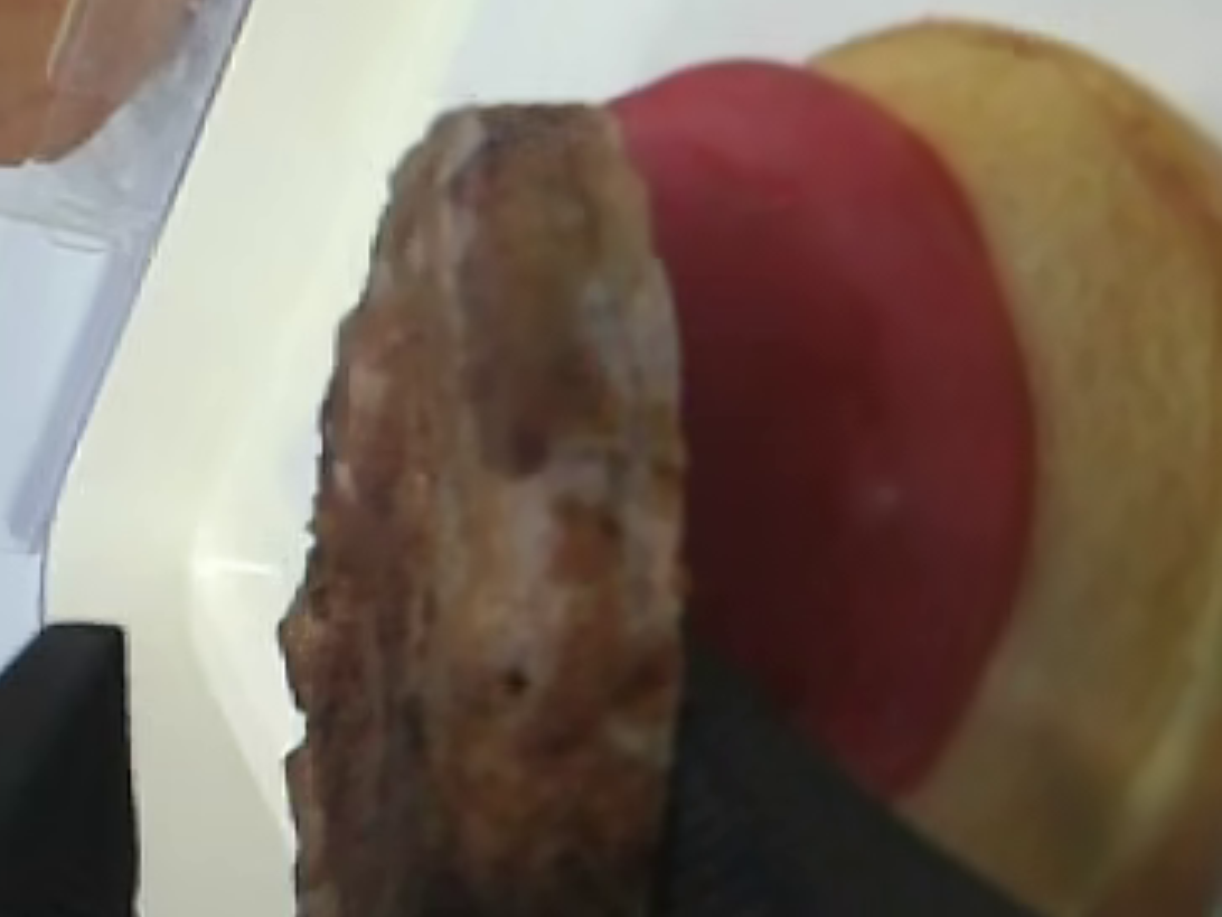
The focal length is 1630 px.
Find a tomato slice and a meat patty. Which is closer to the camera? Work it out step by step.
Tomato slice: at (857, 404), depth ~ 14.3 cm
Meat patty: at (485, 619), depth ~ 9.2 cm
Depths: 9.2 < 14.3
Closer: meat patty
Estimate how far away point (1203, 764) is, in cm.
12.5
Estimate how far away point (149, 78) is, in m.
0.314
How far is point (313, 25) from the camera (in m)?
0.257
